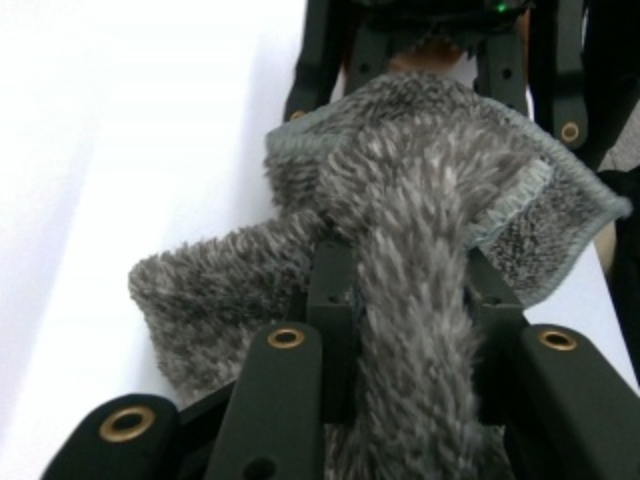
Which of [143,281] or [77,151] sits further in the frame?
[77,151]

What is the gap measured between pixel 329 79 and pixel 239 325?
0.08 metres

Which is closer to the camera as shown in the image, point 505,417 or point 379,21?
point 505,417

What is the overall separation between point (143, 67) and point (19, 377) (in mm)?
168

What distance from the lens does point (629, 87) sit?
36.3 cm

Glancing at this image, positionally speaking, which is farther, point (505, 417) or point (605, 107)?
point (605, 107)

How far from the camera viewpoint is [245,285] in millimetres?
109

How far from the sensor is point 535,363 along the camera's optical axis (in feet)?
0.20

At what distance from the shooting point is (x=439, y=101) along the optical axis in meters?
0.10

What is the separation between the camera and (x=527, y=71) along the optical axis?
12.8cm

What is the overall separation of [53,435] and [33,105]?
0.560ft

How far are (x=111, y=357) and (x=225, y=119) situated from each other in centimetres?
12.7

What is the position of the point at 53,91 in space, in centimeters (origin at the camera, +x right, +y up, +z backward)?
(-14.4, 8.1, -24.7)

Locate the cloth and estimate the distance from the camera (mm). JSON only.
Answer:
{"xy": [413, 249], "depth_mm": 80}

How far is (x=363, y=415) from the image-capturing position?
75mm

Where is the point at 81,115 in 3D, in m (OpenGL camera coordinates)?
(-0.125, 0.066, -0.239)

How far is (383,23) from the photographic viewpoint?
12.9 cm

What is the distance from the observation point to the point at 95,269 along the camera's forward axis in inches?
7.83
